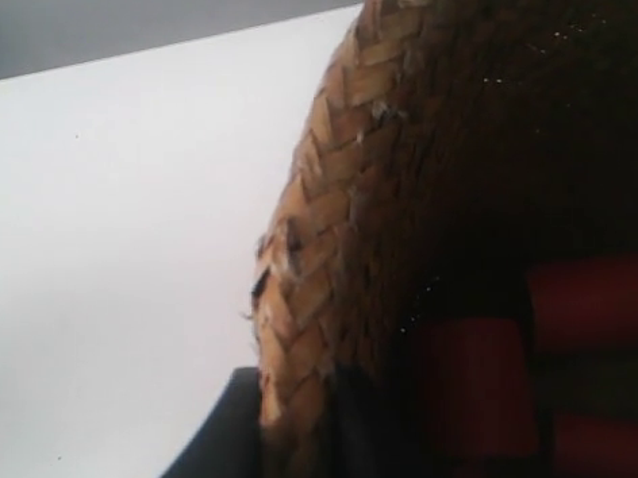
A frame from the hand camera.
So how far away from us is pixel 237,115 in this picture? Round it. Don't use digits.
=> fifteen inches
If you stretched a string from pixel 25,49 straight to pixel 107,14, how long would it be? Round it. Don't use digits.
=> six inches
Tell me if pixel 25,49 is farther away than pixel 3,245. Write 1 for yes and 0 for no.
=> 1
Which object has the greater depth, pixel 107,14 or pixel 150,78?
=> pixel 107,14
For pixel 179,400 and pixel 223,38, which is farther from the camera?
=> pixel 223,38
